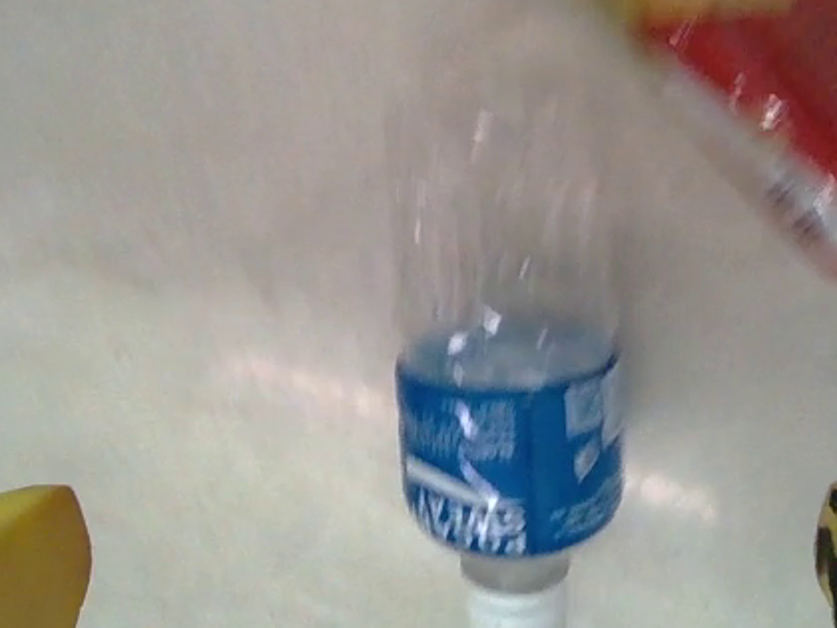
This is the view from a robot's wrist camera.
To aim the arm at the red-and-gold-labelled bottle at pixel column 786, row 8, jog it 70 millimeters right and 43 millimeters up.
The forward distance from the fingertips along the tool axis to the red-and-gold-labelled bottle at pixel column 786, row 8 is 96 millimeters.
